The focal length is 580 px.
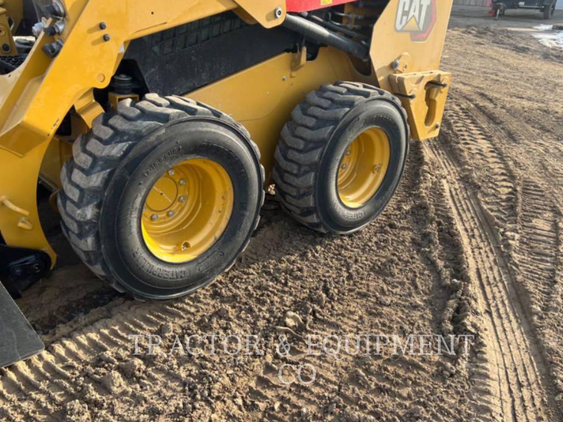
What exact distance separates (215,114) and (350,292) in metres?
1.34

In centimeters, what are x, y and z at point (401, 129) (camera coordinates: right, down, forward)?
(87, -59, 421)

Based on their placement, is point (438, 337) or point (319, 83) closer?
point (438, 337)

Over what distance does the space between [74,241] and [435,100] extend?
304 cm

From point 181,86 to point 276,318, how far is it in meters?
1.45

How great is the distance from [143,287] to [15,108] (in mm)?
1083

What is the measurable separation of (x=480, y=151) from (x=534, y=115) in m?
1.71

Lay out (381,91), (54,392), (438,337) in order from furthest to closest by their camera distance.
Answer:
(381,91)
(438,337)
(54,392)

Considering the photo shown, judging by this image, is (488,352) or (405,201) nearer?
(488,352)

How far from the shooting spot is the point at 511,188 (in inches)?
199

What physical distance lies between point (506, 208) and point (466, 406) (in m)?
2.36

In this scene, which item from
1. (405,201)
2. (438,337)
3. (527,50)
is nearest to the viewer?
(438,337)

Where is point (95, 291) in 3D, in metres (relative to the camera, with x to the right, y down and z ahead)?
(-1.09, 0.47, 3.41)

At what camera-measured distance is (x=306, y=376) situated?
290 cm

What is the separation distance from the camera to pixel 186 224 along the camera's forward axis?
3.45 m

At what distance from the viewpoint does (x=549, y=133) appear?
645 centimetres

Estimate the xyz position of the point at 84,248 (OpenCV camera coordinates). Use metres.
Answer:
(-0.98, 0.19, 2.90)

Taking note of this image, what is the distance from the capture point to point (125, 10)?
9.20 feet

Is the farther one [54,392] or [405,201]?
[405,201]

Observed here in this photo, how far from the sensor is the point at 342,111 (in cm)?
372

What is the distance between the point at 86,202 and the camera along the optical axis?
9.21 ft

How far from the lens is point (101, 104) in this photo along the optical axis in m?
3.27

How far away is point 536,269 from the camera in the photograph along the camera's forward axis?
391 centimetres
